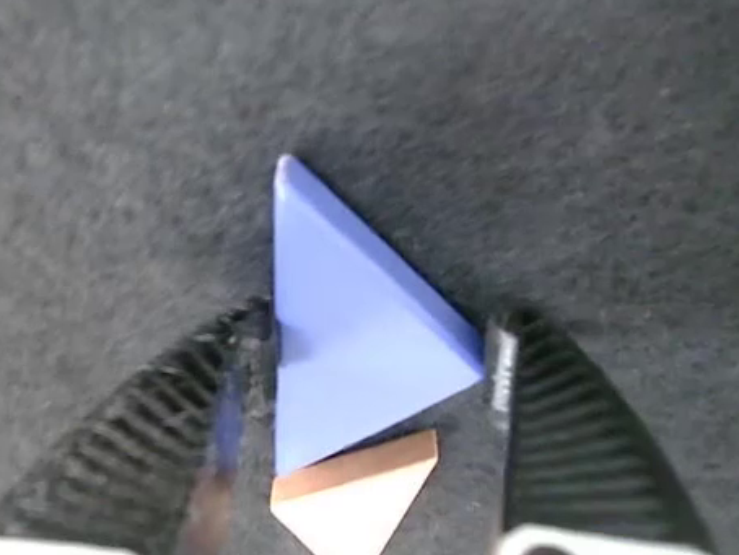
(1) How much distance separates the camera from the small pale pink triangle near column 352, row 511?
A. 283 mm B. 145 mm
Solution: B.
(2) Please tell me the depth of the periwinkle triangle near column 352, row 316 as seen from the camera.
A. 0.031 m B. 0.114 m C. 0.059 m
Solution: B.
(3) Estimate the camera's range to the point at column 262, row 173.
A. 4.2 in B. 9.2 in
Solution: A.
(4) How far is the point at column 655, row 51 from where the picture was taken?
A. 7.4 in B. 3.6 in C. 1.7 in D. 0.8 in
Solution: B.
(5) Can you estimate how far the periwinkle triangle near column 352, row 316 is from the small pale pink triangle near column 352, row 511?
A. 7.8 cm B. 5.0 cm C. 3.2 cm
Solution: B.
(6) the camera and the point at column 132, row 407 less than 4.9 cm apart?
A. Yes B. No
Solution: B.
